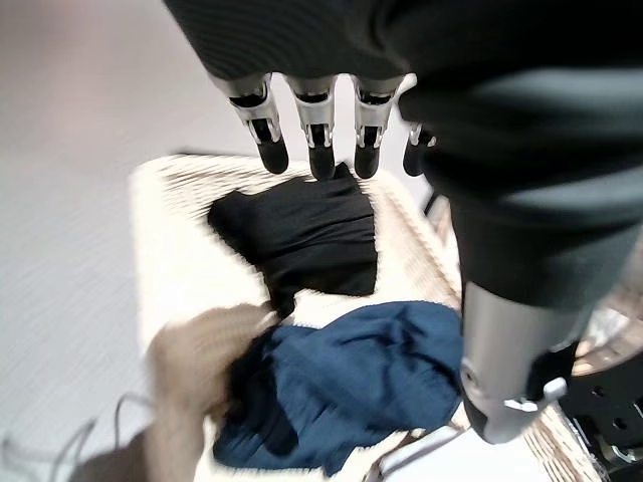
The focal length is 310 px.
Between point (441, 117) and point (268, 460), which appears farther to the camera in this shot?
point (268, 460)

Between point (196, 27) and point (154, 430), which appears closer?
point (196, 27)

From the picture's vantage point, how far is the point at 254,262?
1.168 feet

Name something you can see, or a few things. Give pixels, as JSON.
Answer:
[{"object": "black garment", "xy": [300, 235]}]

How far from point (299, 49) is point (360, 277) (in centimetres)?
32.1

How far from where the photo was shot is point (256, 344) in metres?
0.29

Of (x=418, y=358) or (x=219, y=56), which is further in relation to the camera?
(x=418, y=358)

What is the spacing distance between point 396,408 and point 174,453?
17.5 centimetres

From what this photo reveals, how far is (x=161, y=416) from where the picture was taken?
0.23 m

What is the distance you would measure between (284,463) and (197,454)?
0.07 metres

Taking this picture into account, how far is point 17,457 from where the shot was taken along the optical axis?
27.2cm

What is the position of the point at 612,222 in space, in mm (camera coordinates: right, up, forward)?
(45, 6, 50)

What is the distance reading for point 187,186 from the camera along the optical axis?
1.200 feet

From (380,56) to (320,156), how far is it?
113 mm

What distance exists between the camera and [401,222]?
440 mm

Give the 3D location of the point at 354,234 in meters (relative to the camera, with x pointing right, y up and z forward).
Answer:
(0.032, 0.031, 0.391)

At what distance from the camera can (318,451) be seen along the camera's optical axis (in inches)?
9.78

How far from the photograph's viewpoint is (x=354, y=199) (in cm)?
42.0
